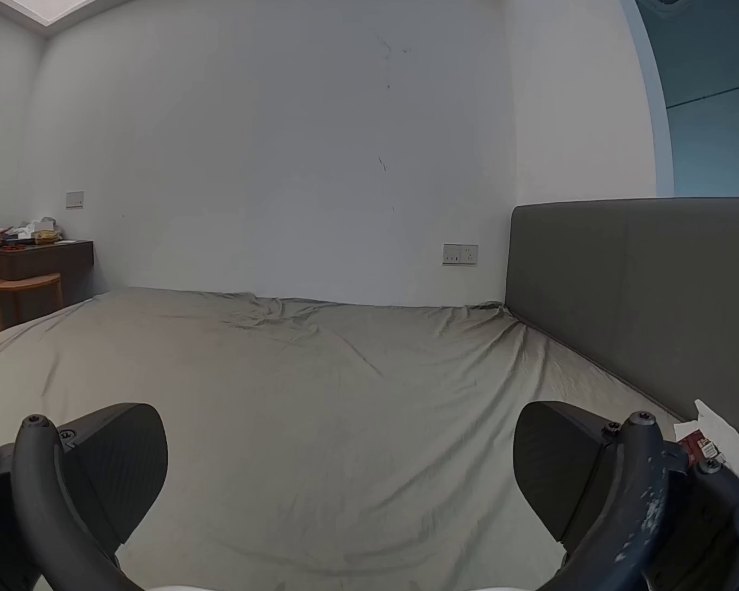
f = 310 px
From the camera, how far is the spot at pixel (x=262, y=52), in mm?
Roughly 1119 mm from the viewpoint.
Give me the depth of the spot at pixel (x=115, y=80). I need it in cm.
The spot at pixel (x=115, y=80) sits about 104.0 cm away.
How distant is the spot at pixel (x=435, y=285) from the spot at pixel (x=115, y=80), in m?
roughly 2.141 m
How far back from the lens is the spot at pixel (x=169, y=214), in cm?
The depth is 127.4 cm.
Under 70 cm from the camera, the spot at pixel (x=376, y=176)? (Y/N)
N
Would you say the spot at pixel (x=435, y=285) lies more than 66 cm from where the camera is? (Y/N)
Y
